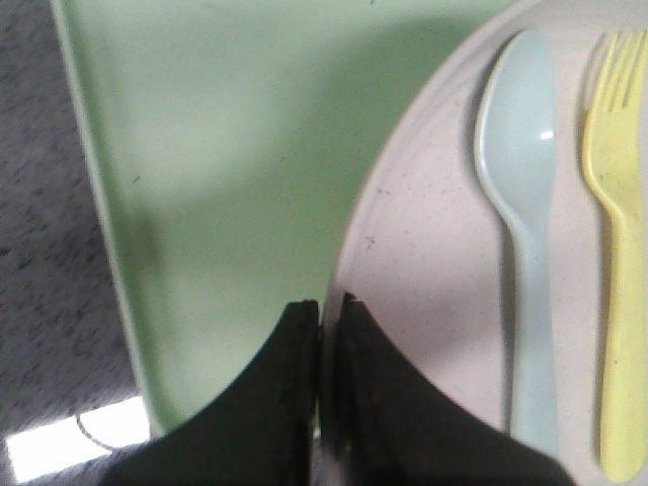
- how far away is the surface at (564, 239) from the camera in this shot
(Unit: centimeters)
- approximately 17.0 cm
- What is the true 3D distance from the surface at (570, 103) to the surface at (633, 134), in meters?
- approximately 0.027 m
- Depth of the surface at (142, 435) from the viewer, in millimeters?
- approximately 200 mm
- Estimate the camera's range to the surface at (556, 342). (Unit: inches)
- approximately 6.7 in
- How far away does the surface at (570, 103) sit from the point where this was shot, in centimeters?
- approximately 16.6 cm
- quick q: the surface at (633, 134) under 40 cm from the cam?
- yes
